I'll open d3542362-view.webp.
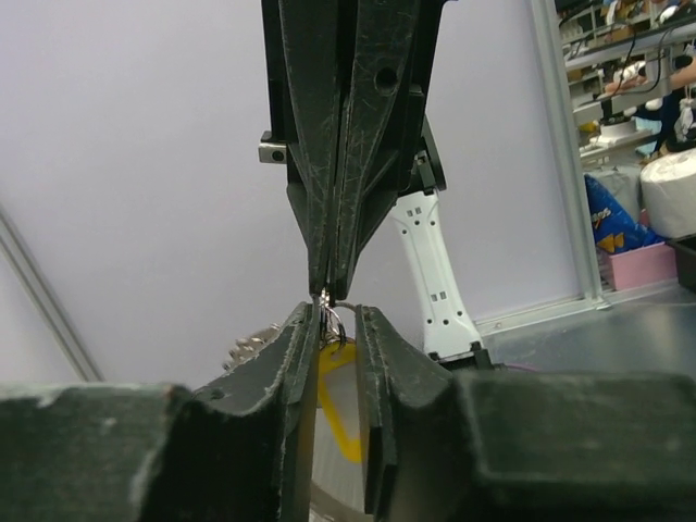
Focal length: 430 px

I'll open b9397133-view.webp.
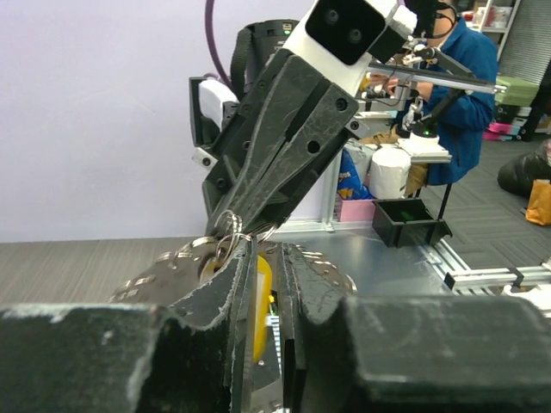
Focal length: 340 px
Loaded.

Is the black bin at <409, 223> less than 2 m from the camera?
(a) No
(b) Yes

b

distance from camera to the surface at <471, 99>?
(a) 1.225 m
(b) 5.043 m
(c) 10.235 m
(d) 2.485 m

a

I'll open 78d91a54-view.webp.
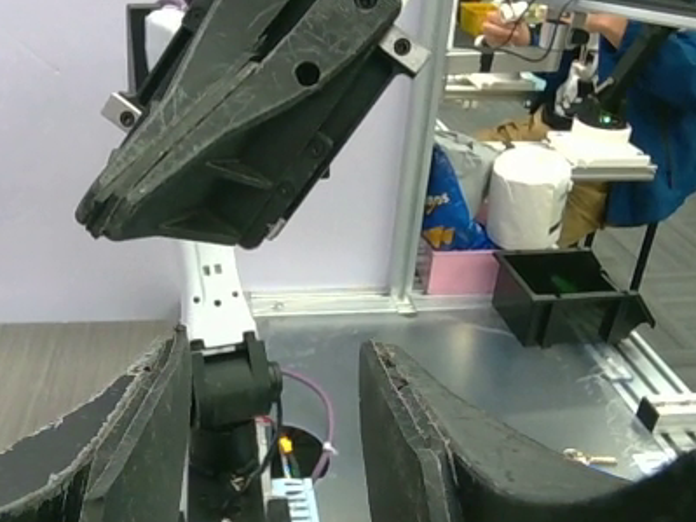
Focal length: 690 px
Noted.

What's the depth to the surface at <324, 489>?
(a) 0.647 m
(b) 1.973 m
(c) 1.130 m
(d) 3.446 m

a

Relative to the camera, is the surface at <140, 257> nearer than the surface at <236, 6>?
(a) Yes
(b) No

b

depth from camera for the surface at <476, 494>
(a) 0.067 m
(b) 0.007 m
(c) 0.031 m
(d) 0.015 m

a

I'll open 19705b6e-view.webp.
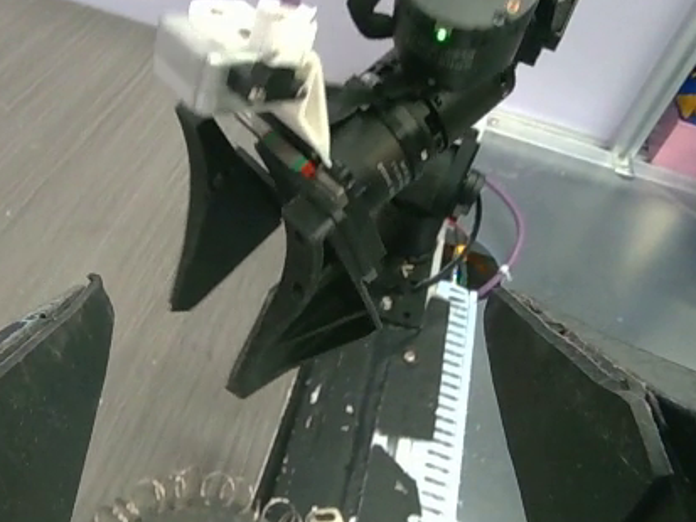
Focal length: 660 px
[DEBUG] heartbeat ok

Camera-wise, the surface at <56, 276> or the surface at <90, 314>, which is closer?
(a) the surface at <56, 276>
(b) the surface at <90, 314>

b

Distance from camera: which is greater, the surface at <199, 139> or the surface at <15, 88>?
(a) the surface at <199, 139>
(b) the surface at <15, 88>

b

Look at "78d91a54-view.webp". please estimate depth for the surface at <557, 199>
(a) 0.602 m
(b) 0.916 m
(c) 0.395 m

b

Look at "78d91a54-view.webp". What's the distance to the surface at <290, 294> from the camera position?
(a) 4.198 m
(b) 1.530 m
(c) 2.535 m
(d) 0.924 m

d

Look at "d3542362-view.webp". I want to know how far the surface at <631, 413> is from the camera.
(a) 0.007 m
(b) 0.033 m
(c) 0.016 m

b

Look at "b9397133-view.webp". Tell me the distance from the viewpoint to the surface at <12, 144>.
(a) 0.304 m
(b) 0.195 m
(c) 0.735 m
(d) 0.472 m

c

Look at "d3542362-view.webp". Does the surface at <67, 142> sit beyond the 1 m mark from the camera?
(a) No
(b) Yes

a

